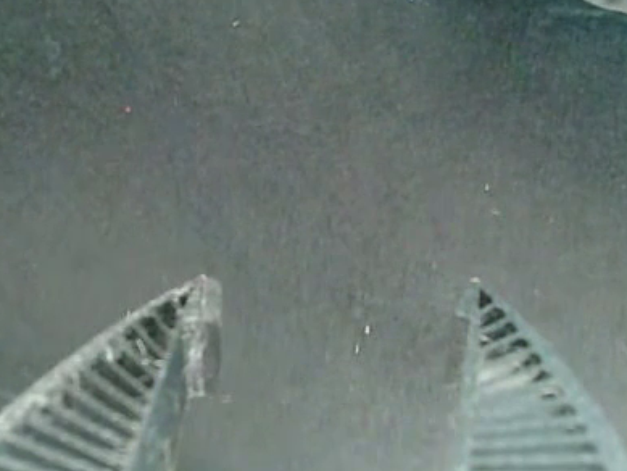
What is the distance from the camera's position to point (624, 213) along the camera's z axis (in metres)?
0.265

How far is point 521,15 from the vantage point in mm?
262

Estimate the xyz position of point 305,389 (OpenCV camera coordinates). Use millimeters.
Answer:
(-3, 53, 252)

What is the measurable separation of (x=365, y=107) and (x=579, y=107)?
0.077 metres

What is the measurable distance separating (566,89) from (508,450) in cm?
19.8

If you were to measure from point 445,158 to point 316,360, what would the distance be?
84mm

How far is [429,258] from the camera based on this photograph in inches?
10.14

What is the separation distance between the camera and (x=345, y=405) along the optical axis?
0.832 feet

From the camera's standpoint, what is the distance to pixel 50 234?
243 mm

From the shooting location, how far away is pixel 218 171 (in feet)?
0.820

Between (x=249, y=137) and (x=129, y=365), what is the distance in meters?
0.152

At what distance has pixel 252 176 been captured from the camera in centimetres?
25.1

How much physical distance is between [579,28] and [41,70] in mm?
191

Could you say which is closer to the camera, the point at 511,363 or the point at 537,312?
the point at 511,363

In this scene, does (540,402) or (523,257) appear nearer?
(540,402)

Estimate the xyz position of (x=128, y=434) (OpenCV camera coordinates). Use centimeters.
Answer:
(-2.4, 2.6, 9.6)

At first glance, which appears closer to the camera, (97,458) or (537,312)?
(97,458)

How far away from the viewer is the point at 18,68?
0.797ft

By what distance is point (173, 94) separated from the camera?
249 millimetres

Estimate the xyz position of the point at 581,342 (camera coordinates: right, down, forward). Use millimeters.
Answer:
(93, 37, 263)

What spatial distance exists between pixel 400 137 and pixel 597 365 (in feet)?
0.343
